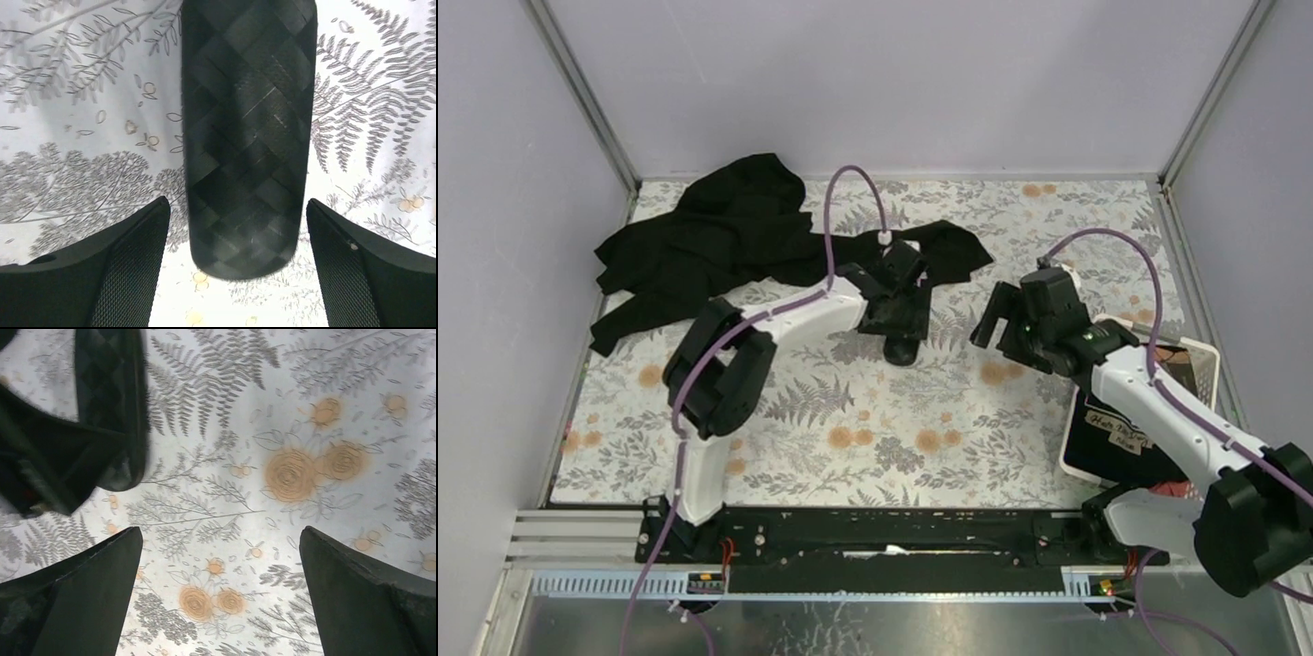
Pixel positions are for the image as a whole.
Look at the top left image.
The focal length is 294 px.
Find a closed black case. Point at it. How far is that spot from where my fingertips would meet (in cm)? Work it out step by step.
Where the fingertips would meet: at (238, 204), depth ≈ 14.9 cm
Closed black case: at (246, 122), depth ≈ 12.7 cm
Forward = object depth − fingertip depth = 12.7 − 14.9 = -2.2 cm
Right of the fingertips ≈ 0.3 cm
Down from the fingertips ≈ -3.8 cm
Straight-line distance = √(forward² + right² + down²) = √((-2.2)² + 0.3² + (-3.8)²) = 4.4 cm
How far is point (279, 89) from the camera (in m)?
0.125
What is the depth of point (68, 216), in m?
0.171
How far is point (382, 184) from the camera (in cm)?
19.5
